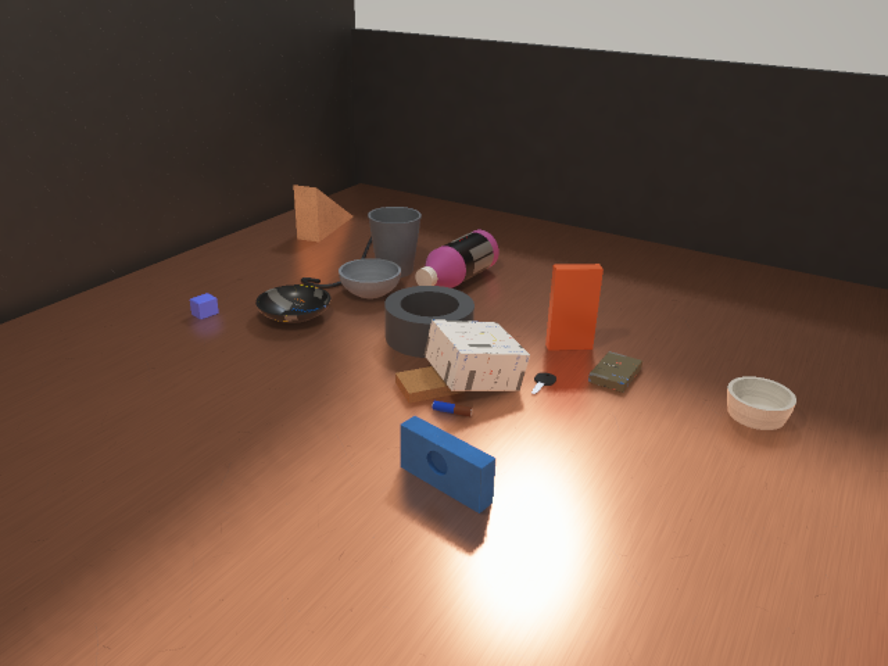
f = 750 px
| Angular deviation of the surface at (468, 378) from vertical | 0 deg |
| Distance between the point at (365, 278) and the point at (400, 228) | 9 centimetres |
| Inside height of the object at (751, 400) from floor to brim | 2 centimetres |
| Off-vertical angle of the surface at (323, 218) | 0 deg |
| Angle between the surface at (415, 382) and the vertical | 90 deg |
